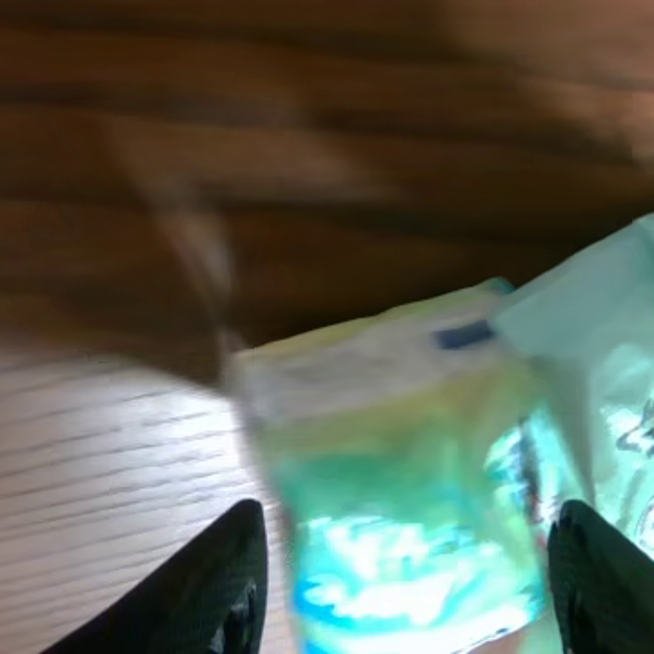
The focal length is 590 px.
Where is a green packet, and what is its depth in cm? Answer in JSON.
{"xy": [402, 424], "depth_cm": 8.7}
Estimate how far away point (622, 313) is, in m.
0.091
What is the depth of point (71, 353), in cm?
9.5
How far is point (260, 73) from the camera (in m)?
0.085
